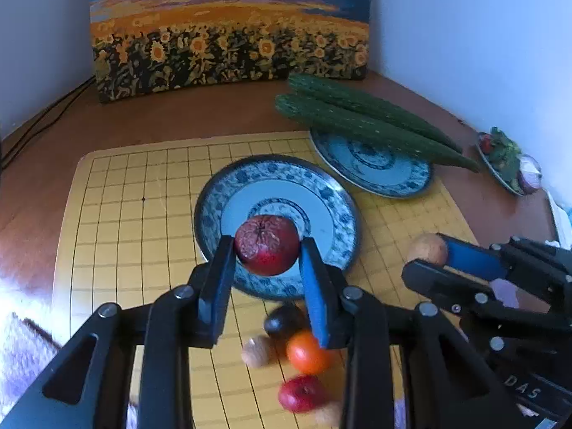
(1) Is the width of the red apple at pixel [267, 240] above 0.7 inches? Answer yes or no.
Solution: yes
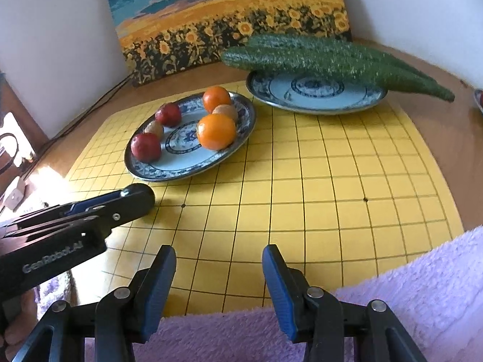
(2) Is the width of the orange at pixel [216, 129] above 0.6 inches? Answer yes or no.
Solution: yes
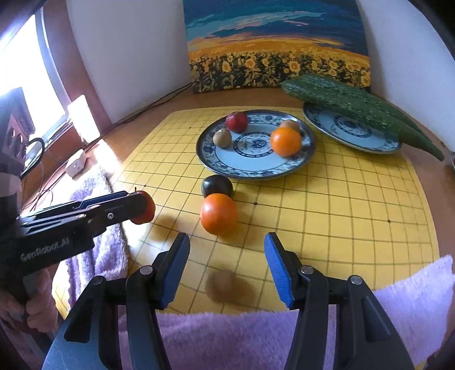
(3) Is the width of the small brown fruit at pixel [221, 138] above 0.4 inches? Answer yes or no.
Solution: yes
